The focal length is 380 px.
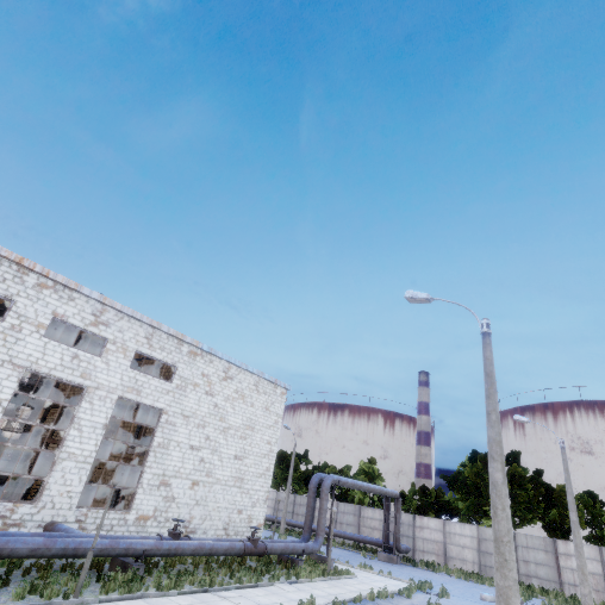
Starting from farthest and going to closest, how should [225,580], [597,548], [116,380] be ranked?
[597,548] > [116,380] > [225,580]

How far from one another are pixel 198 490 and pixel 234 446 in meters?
3.50

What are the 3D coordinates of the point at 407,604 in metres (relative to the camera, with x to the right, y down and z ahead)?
(5.10, 14.58, 19.00)

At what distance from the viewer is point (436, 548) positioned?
116ft

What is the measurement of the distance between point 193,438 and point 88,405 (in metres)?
6.74

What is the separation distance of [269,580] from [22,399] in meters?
25.3

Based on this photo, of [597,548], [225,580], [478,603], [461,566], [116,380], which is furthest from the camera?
[461,566]

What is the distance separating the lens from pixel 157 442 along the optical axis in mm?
21691

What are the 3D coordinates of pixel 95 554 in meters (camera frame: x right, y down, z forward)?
(-7.54, 9.19, 14.45)

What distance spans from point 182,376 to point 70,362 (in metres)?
6.43

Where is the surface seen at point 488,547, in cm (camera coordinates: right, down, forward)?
(1585, 2080, 3310)

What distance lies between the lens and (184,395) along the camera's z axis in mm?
23446

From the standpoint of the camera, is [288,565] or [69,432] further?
[288,565]

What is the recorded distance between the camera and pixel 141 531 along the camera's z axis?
20307mm

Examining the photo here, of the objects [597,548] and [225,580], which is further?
[597,548]

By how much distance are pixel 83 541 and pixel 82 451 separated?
206 inches

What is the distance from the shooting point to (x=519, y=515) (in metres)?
34.2

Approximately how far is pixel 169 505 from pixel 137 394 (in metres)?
6.46

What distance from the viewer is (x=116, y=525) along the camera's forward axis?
763 inches

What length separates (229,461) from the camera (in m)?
25.5

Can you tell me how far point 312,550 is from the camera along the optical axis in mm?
24006

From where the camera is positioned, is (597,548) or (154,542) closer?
(154,542)

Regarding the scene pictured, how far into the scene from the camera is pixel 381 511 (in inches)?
1550
